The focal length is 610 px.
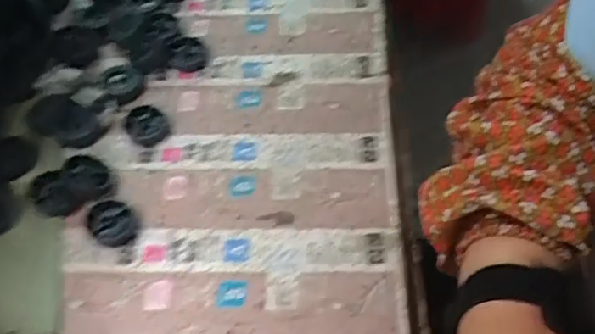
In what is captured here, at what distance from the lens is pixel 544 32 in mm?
369

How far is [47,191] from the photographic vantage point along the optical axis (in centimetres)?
47.8

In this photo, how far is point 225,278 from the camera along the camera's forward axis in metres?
0.45

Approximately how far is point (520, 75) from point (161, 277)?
286 mm

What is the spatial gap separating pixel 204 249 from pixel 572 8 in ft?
0.97

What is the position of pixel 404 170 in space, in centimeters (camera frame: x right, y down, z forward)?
(9.0, 0.3, 51.5)

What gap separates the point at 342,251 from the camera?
18.06 inches

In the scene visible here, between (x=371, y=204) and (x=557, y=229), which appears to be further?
(x=371, y=204)

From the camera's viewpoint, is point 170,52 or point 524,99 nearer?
point 524,99

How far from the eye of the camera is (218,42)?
1.895 ft

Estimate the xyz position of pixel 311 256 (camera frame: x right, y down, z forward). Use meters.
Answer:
(0.010, 0.067, 0.457)

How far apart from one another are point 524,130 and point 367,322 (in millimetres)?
174

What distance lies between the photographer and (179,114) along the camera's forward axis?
536 mm

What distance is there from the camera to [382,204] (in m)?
0.48

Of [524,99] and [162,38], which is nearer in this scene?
[524,99]

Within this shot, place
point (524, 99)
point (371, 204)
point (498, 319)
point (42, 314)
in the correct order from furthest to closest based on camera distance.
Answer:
point (371, 204) → point (42, 314) → point (524, 99) → point (498, 319)

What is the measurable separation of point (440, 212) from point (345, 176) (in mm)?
155

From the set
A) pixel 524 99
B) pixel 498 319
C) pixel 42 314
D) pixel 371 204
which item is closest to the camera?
pixel 498 319

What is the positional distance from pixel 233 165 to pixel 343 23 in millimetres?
181

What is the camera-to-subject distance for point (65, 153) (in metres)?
0.51

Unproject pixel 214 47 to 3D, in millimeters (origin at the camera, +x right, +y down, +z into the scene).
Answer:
(-78, -113, 574)

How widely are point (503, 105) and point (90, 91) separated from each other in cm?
34.8

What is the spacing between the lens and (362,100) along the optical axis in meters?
0.54
